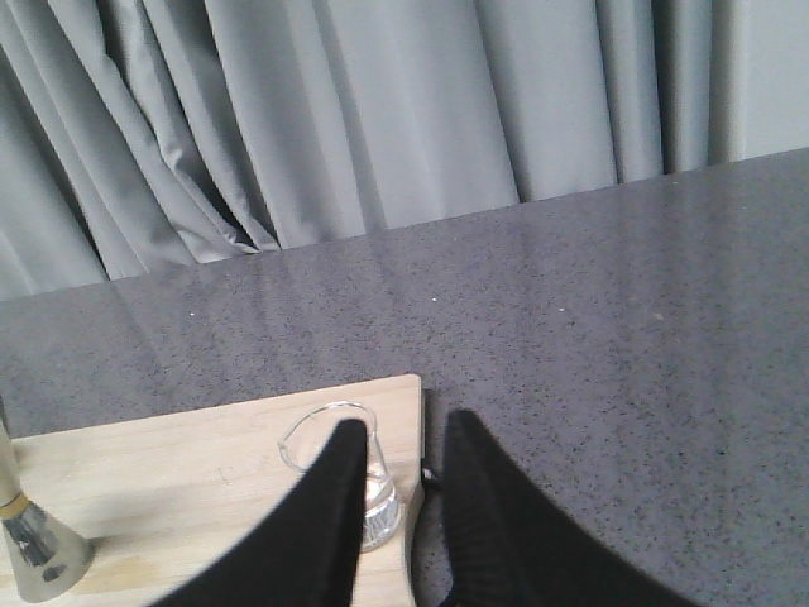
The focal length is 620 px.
In the wrist camera view, aligning the jaws with the jigger takes a move of 18.9cm left and 17.9cm down.
Projected onto the approach axis, the distance from the fingertips to the jigger comes to 16.6cm.
